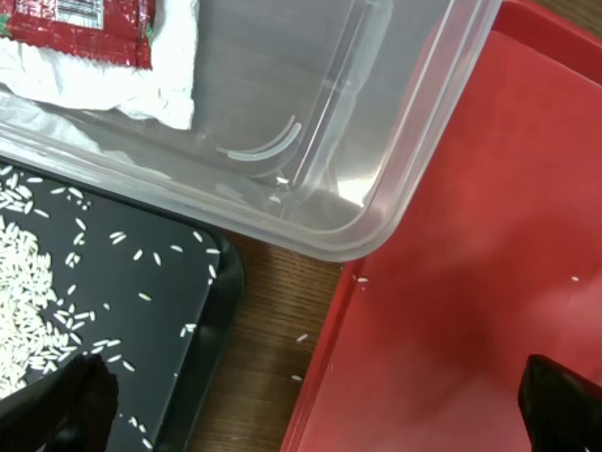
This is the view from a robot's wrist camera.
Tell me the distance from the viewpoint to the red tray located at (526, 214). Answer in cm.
25.1

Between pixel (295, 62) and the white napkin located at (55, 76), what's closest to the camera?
white napkin located at (55, 76)

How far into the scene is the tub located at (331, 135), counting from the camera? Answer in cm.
21.8

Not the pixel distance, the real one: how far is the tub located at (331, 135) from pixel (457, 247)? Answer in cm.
10.1

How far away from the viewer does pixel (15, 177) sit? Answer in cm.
19.6

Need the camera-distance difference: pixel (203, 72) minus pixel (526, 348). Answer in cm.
-6.5

